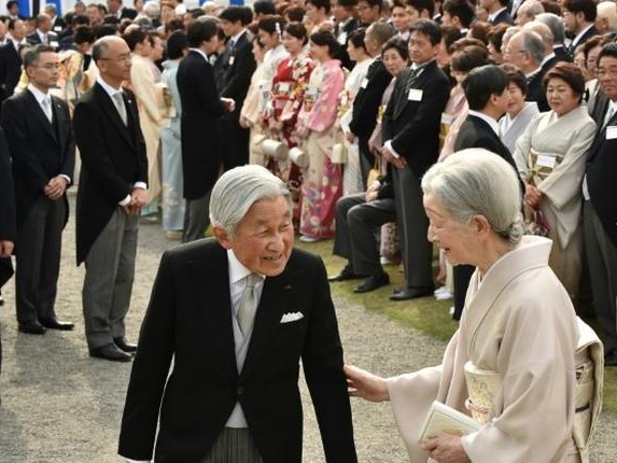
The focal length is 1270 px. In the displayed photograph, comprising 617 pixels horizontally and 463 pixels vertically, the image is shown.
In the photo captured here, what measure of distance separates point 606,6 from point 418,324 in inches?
148

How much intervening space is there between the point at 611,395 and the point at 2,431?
10.9 feet

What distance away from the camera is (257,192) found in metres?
3.58

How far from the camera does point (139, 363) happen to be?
3.80 metres

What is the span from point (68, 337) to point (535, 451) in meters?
5.76

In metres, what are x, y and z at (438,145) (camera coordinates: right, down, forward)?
(0.96, -0.63, 9.36)

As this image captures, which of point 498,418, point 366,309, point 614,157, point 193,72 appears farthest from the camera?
point 193,72

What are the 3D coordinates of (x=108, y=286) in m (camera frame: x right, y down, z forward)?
(-1.25, 0.35, 7.99)

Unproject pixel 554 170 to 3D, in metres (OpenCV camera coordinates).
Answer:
(1.55, -0.39, 7.98)

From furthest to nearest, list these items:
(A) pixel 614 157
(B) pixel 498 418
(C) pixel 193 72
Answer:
(C) pixel 193 72, (A) pixel 614 157, (B) pixel 498 418

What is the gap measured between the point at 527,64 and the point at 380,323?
2102 mm

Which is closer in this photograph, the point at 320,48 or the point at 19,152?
the point at 19,152

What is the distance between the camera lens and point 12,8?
21.2 meters

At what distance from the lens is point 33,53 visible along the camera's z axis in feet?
28.1

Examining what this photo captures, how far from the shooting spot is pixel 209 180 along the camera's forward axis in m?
11.6

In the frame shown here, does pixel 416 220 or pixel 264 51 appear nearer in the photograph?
pixel 416 220

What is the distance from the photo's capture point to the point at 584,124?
7.89 m

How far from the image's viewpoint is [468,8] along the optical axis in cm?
1157

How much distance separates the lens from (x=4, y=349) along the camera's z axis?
8362 millimetres

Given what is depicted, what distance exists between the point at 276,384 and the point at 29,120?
5127mm

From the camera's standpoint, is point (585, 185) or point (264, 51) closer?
point (585, 185)

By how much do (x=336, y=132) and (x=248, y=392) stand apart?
7.69 m

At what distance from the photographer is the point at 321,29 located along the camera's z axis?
1125cm
